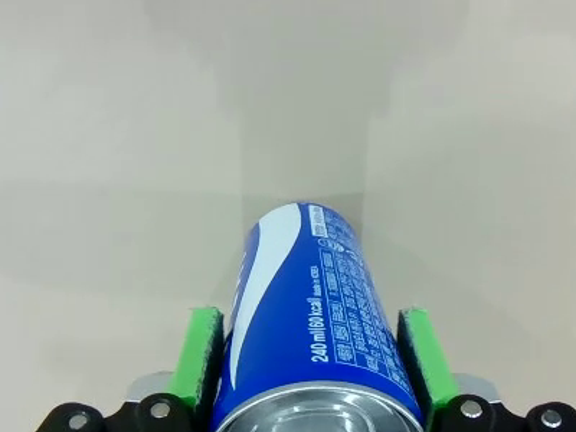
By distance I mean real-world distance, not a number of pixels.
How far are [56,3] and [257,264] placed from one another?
5.80 inches

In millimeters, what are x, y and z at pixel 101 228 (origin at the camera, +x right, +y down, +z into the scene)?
(-87, 6, 232)

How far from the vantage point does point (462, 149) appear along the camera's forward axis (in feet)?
0.710

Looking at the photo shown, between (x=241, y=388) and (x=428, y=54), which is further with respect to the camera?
(x=428, y=54)

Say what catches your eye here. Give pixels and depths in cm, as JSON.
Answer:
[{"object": "can", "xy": [314, 331], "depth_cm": 11.7}]

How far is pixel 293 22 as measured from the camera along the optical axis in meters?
0.203

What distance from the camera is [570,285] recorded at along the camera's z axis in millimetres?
236

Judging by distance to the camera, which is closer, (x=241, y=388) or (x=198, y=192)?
(x=241, y=388)

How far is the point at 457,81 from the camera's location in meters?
0.208

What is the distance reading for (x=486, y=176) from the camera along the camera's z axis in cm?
22.0

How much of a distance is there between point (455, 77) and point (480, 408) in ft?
0.496

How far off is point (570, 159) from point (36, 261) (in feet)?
0.859

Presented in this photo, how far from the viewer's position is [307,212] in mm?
199

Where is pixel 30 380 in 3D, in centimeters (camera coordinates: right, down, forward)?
(-14.7, 9.3, 26.2)

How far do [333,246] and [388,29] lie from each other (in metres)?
0.097

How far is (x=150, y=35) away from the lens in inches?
8.09

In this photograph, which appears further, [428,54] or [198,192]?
[198,192]

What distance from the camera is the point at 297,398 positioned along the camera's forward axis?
103 mm
